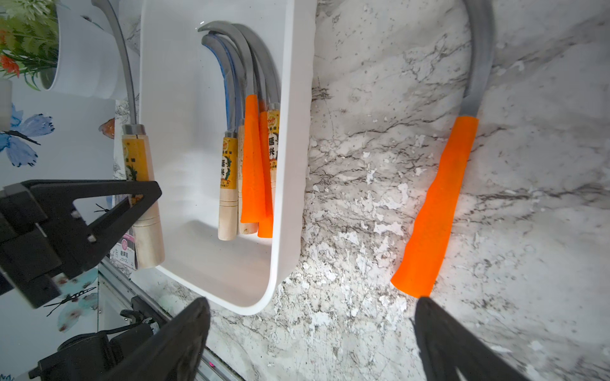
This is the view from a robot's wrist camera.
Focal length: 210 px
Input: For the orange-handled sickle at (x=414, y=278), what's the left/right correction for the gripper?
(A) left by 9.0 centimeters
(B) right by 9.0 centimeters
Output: B
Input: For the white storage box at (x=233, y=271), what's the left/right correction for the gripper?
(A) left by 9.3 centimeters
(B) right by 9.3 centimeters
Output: A
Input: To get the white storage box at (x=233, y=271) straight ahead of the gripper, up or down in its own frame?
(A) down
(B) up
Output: A
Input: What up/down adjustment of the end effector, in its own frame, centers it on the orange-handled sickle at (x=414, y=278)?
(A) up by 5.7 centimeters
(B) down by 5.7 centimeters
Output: B
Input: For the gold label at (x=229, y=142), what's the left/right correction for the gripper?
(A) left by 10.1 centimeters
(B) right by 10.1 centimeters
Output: A
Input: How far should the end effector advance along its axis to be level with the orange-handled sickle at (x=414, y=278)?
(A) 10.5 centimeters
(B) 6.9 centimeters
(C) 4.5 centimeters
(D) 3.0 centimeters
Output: B
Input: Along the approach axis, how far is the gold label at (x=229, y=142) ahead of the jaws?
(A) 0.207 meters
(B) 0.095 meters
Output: A
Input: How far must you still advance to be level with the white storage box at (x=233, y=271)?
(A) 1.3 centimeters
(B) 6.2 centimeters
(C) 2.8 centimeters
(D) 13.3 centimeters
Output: D
